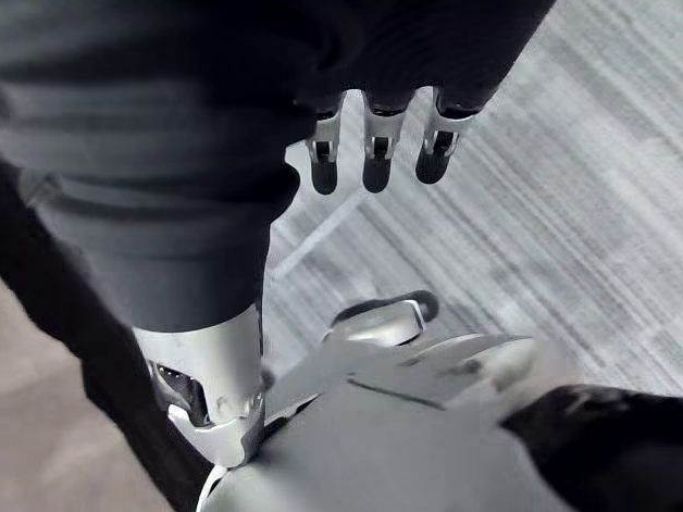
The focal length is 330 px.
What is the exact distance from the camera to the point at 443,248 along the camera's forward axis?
21.36 inches

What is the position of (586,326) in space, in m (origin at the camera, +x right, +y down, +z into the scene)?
(0.384, 0.111, 0.521)

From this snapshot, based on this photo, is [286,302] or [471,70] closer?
[471,70]

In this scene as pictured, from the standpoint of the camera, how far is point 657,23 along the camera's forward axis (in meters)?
0.521

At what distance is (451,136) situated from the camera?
0.160 m

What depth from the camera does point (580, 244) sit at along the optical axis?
0.526 m

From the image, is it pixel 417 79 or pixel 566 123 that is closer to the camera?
pixel 417 79

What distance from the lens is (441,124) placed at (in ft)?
0.482

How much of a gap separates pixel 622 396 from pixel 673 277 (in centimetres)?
59.4

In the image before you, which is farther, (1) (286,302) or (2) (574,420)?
(1) (286,302)

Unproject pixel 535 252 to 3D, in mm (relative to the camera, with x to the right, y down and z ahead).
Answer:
(308, -5, 531)

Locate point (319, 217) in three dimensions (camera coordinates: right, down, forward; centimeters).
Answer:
(-3.8, -6.6, 56.8)

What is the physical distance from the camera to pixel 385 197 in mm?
556

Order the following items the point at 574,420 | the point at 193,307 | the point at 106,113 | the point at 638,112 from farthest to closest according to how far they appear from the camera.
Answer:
1. the point at 638,112
2. the point at 574,420
3. the point at 193,307
4. the point at 106,113

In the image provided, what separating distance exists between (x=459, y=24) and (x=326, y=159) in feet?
0.378

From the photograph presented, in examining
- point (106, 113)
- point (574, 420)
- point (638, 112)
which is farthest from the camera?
point (638, 112)

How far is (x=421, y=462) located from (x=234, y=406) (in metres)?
0.058

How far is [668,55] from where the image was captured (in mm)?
518

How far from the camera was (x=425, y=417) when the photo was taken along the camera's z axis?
0.115m

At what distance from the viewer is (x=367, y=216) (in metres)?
0.555

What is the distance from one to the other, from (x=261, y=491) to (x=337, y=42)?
0.411 ft

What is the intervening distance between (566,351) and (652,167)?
1.028ft

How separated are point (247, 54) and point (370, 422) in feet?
0.391
